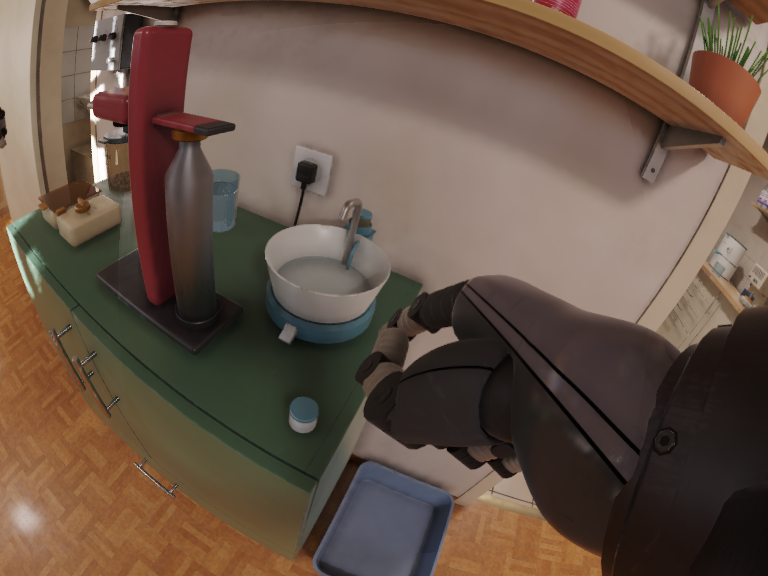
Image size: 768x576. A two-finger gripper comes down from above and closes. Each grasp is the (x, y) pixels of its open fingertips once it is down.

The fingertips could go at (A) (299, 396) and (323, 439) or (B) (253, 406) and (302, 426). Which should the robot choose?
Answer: A

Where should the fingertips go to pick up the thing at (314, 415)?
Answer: [[280, 415], [325, 423]]

